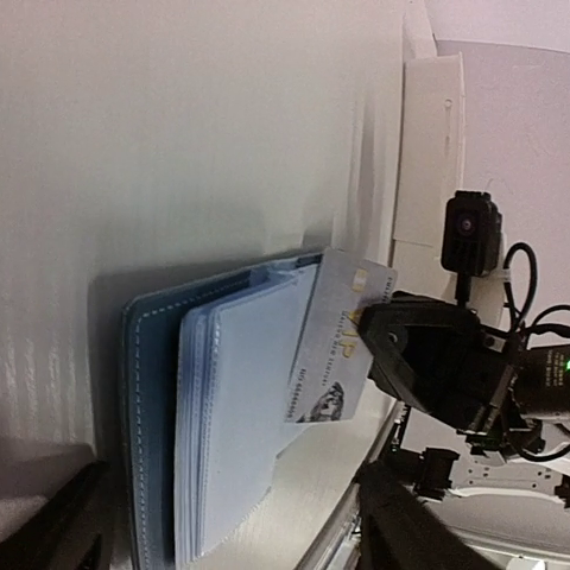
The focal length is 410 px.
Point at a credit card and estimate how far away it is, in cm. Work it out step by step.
Position in the image: (340, 339)
Edges: (314, 422), (361, 257)
Apparent span = sqrt((361 - 314)**2 + (422 - 257)**2) = 172 px
Actual span ~ 8.5 cm
Distance from the camera = focal length * actual span / apparent span = 410 * 8.5 / 172 = 20.3 cm
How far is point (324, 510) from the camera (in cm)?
36.1
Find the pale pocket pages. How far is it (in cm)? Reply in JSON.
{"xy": [233, 416], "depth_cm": 12.0}
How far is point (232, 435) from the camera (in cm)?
12.2
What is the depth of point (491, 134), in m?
0.638
